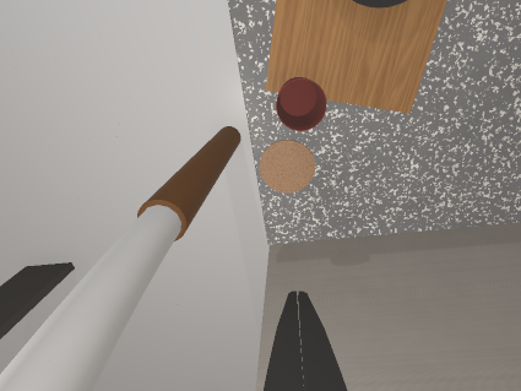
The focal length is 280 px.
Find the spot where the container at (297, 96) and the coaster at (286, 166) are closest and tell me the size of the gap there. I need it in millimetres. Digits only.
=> 39
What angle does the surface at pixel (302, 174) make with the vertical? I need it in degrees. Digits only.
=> 90
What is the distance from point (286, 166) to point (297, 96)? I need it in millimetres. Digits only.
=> 115
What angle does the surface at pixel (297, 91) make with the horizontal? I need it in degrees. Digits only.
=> 0
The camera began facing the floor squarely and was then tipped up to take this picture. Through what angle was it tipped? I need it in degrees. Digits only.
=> 26
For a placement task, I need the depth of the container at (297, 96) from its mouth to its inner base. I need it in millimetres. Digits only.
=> 97
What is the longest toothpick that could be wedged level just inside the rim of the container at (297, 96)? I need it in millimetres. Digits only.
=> 59
